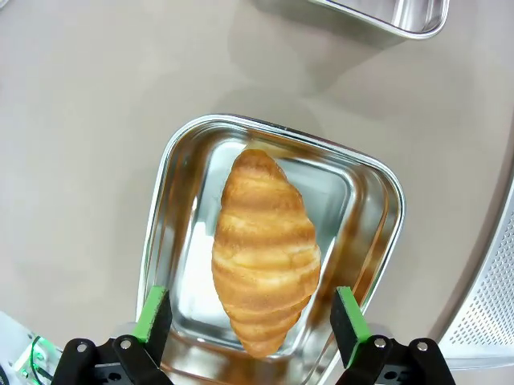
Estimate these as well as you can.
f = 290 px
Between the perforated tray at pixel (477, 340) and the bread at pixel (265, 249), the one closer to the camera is the bread.
